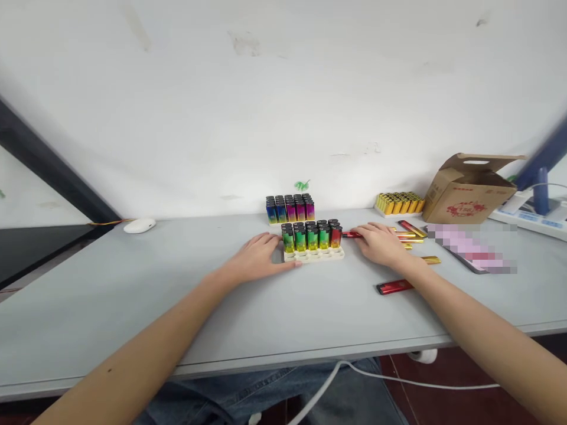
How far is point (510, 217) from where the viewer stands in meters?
0.38

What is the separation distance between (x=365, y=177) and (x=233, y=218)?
0.38 m

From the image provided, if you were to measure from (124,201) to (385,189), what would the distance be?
710 millimetres

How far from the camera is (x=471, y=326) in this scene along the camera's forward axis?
7.23 inches

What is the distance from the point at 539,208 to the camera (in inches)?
15.34

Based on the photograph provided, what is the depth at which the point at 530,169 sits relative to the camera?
400mm

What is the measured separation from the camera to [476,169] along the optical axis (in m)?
0.36

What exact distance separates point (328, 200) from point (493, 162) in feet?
1.28

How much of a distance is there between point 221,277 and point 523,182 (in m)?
0.81

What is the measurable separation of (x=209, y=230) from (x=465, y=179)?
2.171 ft

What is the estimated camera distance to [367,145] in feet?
1.37

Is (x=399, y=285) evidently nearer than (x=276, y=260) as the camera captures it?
Yes

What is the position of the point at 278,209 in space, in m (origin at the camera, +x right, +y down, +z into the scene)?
(-0.009, -0.010, 0.459)

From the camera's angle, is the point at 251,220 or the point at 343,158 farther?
the point at 251,220

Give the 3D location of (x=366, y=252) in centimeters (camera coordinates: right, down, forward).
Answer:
(15.6, 10.0, 33.1)

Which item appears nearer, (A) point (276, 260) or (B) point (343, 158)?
(A) point (276, 260)

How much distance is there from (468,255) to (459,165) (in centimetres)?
26.7

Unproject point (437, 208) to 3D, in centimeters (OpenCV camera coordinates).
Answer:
(37.5, -1.2, 39.9)

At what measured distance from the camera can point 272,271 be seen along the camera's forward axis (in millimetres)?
320

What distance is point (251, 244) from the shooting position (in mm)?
361

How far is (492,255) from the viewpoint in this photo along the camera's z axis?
0.29 metres
